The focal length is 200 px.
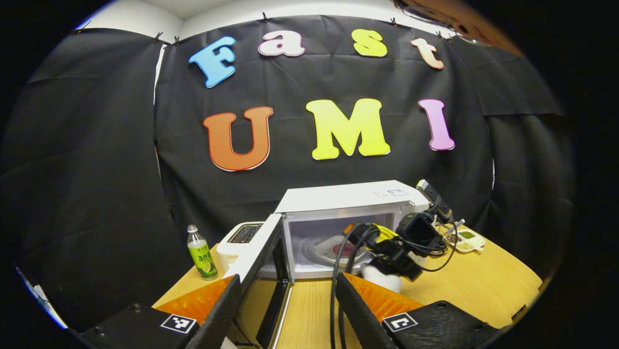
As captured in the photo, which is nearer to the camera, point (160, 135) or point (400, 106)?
point (160, 135)

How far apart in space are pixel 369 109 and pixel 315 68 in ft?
1.087

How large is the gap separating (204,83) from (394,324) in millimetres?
1040

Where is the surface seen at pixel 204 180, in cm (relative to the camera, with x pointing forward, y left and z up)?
(75.3, 44.9, -2.2)

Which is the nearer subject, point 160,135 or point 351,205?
point 351,205

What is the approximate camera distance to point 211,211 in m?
0.763

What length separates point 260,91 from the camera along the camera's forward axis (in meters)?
0.778

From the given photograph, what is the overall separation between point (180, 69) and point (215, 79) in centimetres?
23.7

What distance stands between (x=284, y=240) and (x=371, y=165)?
0.557m

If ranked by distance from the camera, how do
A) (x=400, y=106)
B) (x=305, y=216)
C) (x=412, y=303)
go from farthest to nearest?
(x=400, y=106)
(x=305, y=216)
(x=412, y=303)

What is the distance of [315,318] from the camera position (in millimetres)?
318

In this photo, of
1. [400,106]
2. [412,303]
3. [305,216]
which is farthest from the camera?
[400,106]

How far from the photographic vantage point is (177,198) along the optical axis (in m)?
0.733

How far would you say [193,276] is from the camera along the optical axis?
472mm

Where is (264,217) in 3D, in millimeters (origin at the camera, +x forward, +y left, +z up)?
(791, 192, -205)

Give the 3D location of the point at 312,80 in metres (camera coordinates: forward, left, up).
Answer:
(0.796, -0.024, 0.484)

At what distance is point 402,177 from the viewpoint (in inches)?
32.03

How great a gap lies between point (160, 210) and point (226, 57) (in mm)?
877

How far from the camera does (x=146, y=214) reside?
0.585 m

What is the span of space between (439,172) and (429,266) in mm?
556

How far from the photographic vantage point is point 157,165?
66.8cm

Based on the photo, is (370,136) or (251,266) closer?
(251,266)

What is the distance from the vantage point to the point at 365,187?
0.601 meters
